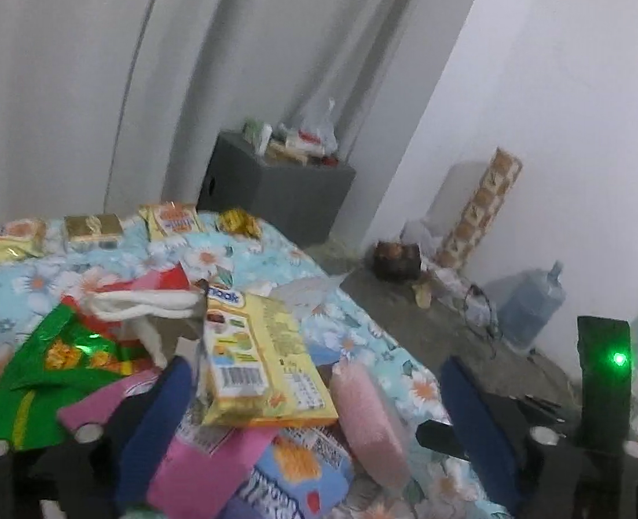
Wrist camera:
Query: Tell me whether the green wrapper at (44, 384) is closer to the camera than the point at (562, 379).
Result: yes
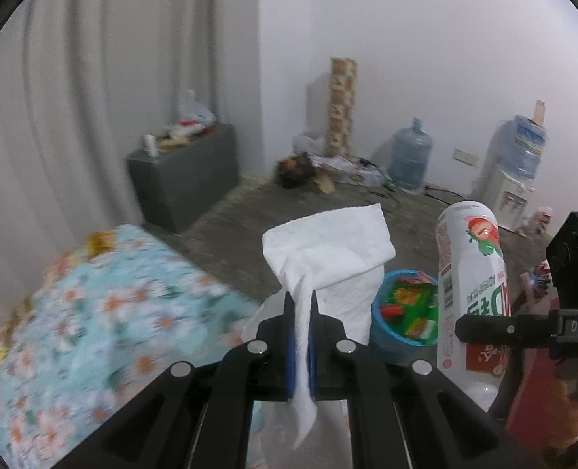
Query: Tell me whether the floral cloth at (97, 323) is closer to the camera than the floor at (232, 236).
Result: yes
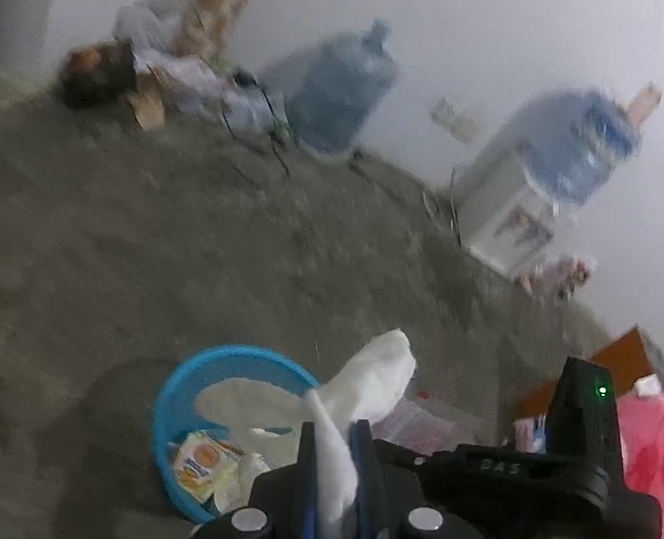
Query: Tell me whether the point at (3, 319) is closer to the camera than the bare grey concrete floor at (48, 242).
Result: yes
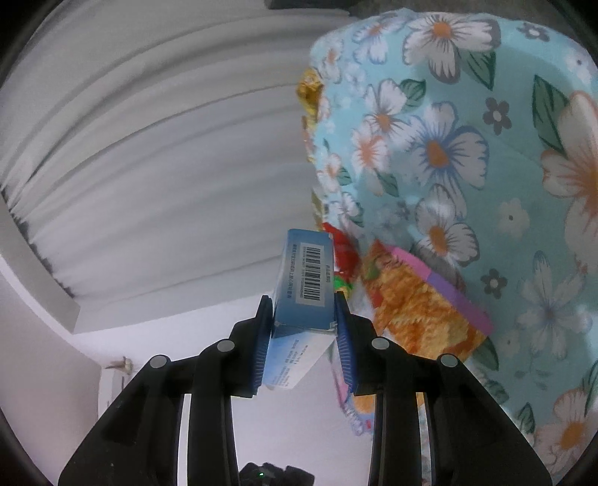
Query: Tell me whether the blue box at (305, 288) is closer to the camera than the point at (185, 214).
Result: yes
